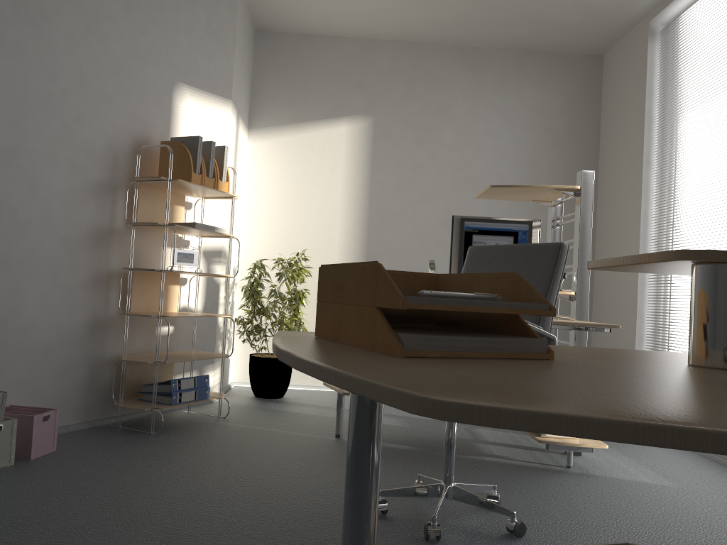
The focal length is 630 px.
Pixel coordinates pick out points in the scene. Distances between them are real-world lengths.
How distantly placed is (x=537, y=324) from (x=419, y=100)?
3.48 meters

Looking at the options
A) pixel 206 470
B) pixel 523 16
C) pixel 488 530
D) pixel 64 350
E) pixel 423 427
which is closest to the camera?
pixel 488 530

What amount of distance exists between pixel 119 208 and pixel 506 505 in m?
2.59

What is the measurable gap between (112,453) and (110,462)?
159 millimetres

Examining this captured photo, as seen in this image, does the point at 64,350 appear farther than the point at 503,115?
No

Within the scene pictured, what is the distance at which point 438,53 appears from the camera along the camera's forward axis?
5375 millimetres

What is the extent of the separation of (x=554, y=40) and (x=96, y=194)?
379cm

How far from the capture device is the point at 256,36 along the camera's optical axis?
5321mm

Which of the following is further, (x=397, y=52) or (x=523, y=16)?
(x=397, y=52)

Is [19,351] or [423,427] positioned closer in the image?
[19,351]

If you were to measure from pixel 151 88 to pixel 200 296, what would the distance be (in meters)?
1.37

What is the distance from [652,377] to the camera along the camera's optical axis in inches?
26.4

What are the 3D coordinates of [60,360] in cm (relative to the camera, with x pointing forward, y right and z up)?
(327, -157, -46)

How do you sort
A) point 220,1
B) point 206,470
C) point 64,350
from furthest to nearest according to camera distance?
point 220,1, point 64,350, point 206,470

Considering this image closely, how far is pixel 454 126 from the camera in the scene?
17.6 ft

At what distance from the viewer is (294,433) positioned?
3.56 m

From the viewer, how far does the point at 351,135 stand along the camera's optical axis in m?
5.32

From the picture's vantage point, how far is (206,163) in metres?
3.77

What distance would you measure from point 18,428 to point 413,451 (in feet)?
6.16

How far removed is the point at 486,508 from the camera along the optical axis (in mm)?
2244

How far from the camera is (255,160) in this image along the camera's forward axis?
5.28 meters

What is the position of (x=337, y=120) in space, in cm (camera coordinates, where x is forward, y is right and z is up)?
(532, -22, 128)

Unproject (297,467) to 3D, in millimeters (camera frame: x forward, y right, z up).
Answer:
(2883, -304, -892)
